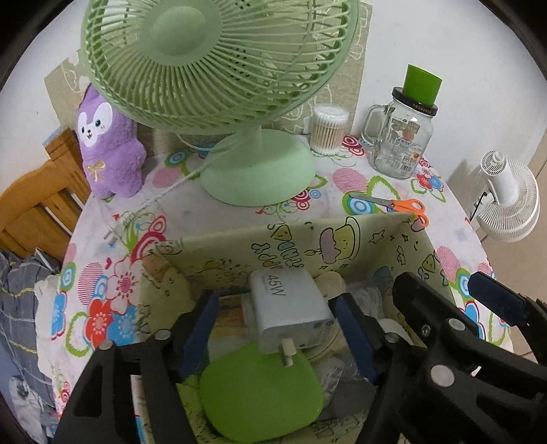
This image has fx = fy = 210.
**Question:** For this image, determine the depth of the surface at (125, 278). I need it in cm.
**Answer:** 20.8 centimetres

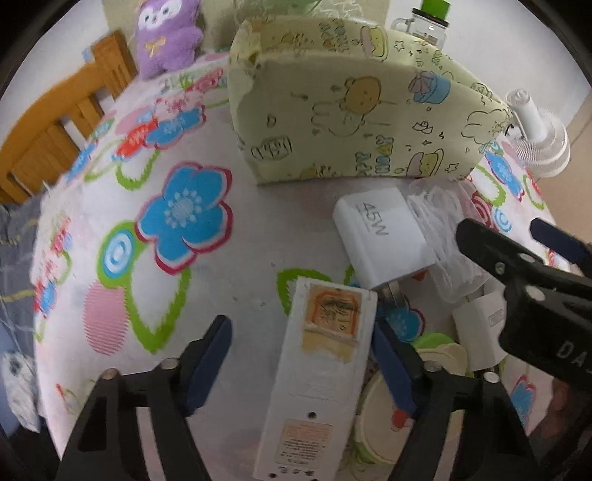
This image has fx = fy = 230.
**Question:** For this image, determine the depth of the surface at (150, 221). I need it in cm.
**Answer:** 14.8 centimetres

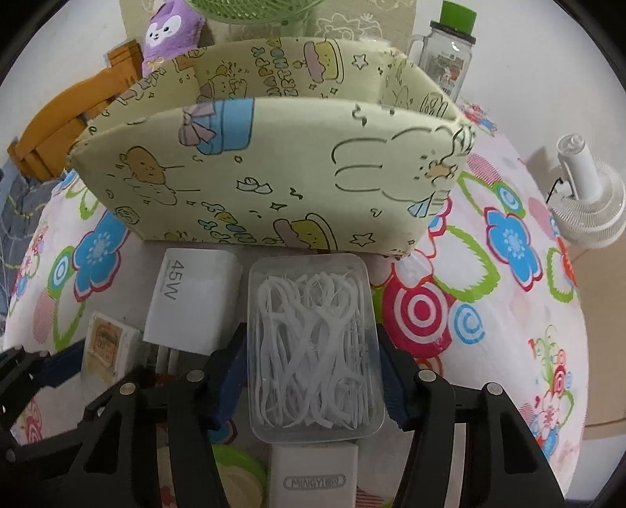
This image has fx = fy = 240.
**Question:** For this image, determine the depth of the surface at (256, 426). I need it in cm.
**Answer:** 9.2 centimetres

